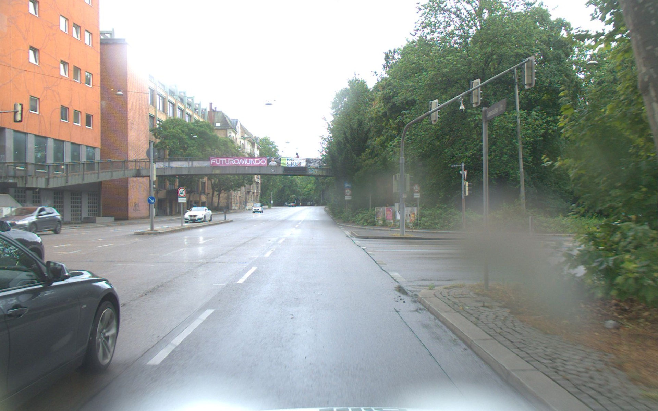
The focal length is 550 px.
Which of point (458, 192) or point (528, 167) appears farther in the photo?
point (528, 167)

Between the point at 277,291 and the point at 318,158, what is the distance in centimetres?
5067

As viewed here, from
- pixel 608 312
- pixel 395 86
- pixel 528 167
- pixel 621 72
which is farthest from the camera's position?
pixel 395 86

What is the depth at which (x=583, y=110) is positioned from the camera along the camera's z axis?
9.46m

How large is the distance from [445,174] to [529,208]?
24.7 ft

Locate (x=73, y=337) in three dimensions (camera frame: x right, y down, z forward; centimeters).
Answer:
(-215, 107, 458)

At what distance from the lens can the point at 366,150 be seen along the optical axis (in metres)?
47.9

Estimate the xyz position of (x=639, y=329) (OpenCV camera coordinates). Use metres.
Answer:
(3.61, 1.44, 6.54)

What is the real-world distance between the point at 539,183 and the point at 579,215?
37773 mm

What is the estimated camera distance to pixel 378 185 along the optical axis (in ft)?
156

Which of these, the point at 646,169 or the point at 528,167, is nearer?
the point at 646,169

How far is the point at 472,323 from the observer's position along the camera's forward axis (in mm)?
6980

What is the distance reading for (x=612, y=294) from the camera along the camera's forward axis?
710 centimetres

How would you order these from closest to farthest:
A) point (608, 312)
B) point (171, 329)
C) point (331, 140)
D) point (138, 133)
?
point (171, 329), point (608, 312), point (331, 140), point (138, 133)

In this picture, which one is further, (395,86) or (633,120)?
(395,86)

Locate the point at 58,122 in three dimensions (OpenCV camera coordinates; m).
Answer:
(-24.87, -6.83, 49.80)

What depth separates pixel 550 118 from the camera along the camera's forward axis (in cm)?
3838

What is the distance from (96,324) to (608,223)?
25.5 ft

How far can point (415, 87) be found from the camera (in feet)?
136

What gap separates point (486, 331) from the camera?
6520 millimetres

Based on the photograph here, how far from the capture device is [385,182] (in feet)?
160

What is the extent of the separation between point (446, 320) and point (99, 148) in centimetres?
5603

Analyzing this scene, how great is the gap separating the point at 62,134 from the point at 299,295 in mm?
47934
